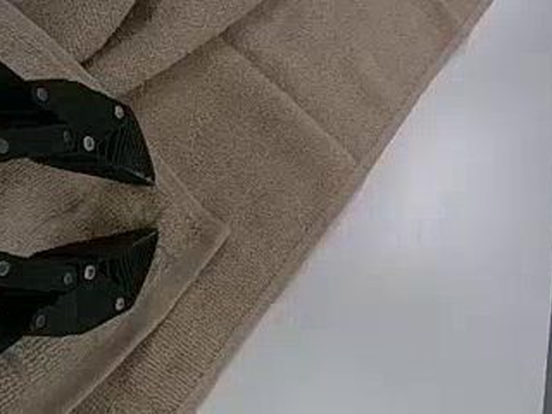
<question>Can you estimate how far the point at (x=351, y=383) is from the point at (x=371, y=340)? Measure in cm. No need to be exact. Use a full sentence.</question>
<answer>The point at (x=371, y=340) and the point at (x=351, y=383) sit about 3 cm from each other.</answer>
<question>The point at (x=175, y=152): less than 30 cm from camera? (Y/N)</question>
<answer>Y</answer>
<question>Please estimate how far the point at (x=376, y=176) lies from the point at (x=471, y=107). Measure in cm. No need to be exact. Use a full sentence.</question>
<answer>The straight-line distance between the point at (x=376, y=176) and the point at (x=471, y=107) is 13 cm.</answer>
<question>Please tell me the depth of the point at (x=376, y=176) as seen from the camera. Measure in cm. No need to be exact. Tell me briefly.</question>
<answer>The depth at the point at (x=376, y=176) is 27 cm.</answer>
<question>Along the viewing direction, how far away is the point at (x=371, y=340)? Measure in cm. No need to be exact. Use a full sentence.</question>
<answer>The z-distance from the camera to the point at (x=371, y=340) is 24 cm.</answer>
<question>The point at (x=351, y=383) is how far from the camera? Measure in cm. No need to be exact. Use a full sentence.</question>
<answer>The distance from the camera to the point at (x=351, y=383) is 22 cm.</answer>
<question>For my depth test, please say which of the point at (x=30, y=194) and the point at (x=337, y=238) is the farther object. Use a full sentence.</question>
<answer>Measured from the camera, the farther of the point at (x=30, y=194) and the point at (x=337, y=238) is the point at (x=337, y=238).</answer>
